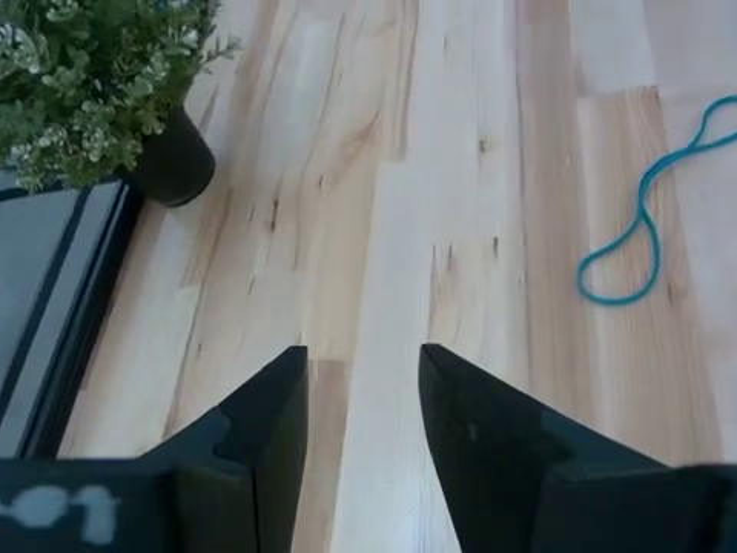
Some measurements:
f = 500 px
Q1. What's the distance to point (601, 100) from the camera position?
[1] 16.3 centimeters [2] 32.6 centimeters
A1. [2] 32.6 centimeters

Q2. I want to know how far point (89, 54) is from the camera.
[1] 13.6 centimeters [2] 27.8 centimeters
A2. [2] 27.8 centimeters

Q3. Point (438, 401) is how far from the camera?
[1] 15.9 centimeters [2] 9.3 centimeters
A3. [2] 9.3 centimeters

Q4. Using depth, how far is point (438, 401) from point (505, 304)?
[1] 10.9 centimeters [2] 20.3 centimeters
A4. [2] 20.3 centimeters

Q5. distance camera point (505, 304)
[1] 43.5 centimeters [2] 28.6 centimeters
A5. [2] 28.6 centimeters

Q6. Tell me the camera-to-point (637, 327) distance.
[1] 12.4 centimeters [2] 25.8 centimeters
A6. [2] 25.8 centimeters

